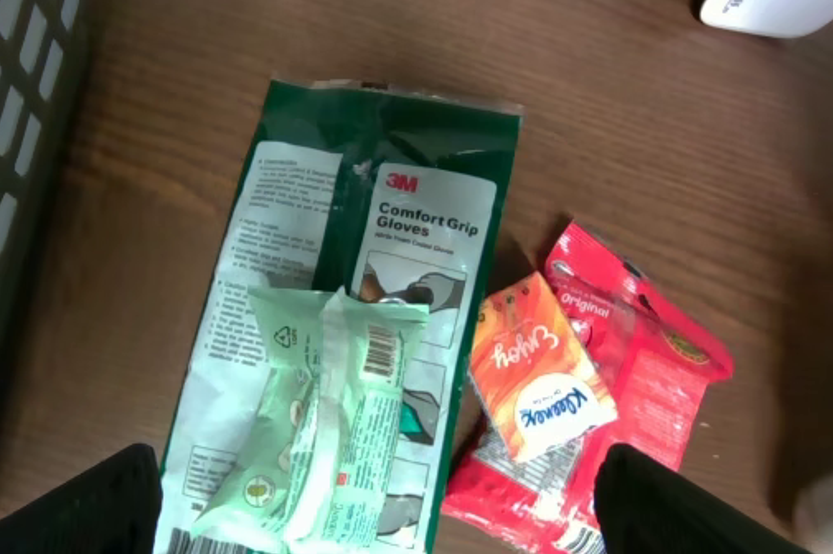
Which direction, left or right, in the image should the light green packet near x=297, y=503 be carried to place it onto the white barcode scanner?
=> right
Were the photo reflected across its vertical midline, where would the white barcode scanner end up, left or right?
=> left
